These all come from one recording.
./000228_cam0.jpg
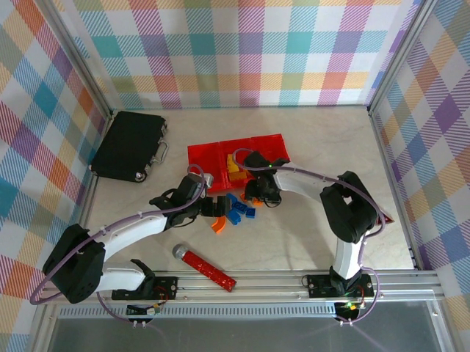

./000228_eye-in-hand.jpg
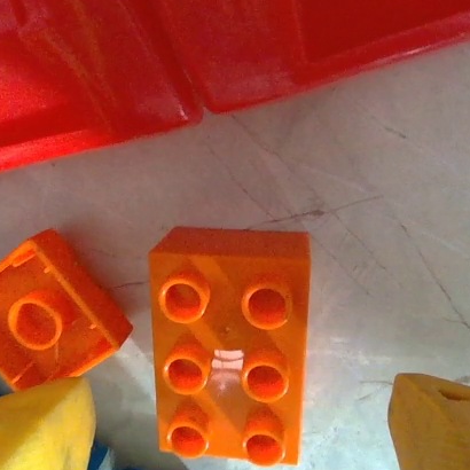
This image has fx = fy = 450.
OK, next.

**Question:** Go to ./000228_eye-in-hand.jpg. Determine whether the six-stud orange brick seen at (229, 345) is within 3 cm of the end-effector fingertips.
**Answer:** Yep.

